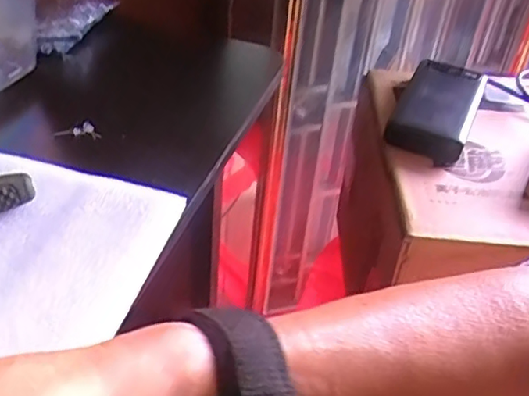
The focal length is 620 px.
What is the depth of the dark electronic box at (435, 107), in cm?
60.5
